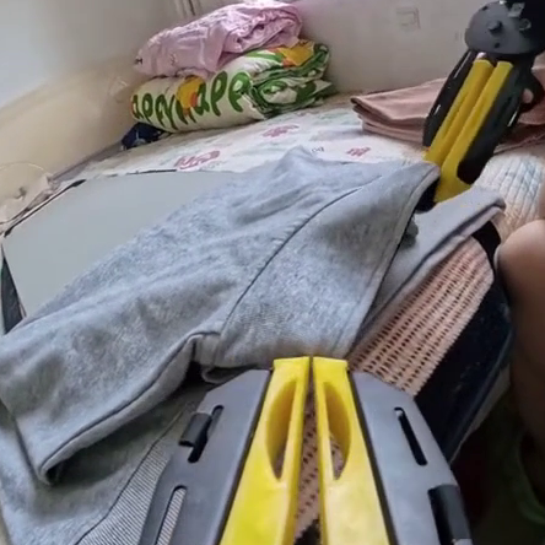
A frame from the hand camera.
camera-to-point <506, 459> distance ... 57 centimeters
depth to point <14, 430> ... 29 centimeters
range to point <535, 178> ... 51 centimeters
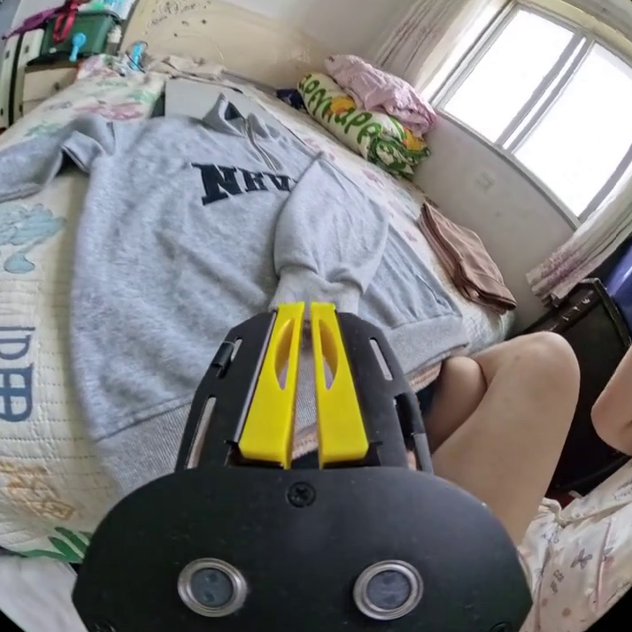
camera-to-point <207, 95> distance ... 78 centimeters
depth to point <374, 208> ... 65 centimeters
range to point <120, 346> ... 18 centimeters
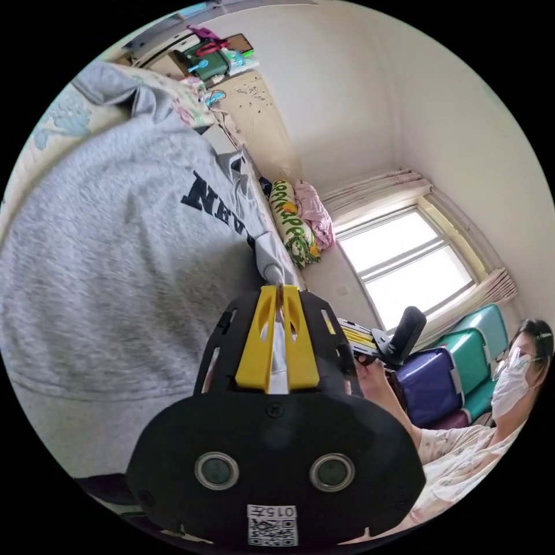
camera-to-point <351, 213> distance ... 200 centimeters
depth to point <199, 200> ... 28 centimeters
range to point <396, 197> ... 182 centimeters
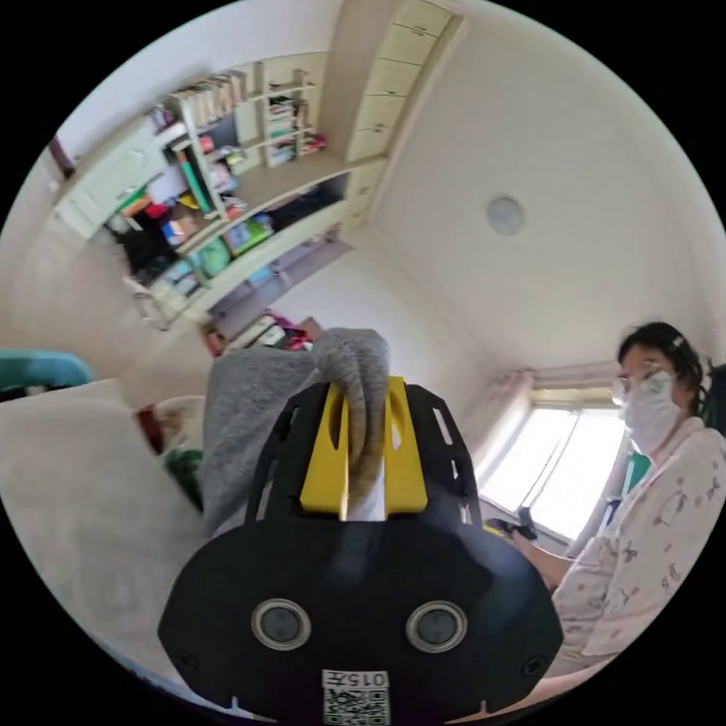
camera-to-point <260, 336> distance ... 244 centimeters
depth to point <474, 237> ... 240 centimeters
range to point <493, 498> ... 205 centimeters
